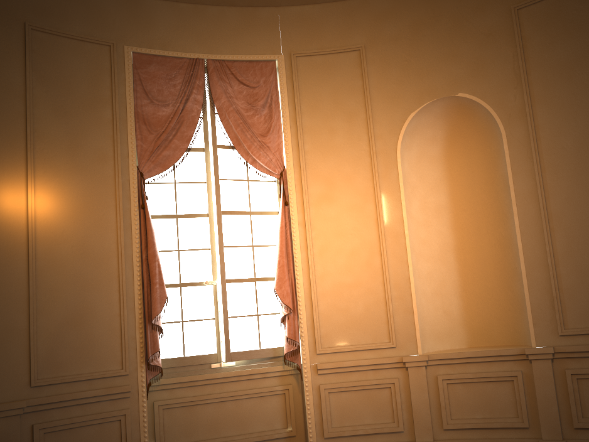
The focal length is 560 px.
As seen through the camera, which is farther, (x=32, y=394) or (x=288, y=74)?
(x=288, y=74)

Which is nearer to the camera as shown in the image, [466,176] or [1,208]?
[1,208]

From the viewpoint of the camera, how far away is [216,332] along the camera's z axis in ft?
16.2

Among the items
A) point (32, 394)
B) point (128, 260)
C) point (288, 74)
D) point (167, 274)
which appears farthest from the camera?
point (288, 74)

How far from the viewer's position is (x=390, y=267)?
4.90 m

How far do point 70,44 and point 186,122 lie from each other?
3.61ft

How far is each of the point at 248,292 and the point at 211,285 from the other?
0.33 m

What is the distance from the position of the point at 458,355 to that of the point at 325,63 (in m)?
2.93

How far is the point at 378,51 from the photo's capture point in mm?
5252

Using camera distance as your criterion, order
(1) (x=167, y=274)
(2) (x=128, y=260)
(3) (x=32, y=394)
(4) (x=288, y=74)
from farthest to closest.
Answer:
(4) (x=288, y=74) → (1) (x=167, y=274) → (2) (x=128, y=260) → (3) (x=32, y=394)

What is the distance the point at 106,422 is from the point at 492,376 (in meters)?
3.09

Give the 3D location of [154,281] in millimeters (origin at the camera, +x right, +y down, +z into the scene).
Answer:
(-1123, 490, 4537)

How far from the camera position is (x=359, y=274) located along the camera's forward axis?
4939 mm

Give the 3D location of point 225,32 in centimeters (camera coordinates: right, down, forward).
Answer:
(-64, -176, 533)

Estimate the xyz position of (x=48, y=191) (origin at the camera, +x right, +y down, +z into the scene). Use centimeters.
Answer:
(-190, -23, 443)

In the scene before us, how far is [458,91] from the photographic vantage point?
4.95 m

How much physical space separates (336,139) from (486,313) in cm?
213

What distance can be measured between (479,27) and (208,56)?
8.05 ft

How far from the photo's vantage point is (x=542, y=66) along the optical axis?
4589 millimetres

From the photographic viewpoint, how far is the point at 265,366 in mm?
4981

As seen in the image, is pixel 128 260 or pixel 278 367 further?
pixel 278 367

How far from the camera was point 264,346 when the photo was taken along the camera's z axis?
4.99 metres

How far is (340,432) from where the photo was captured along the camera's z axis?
15.4ft
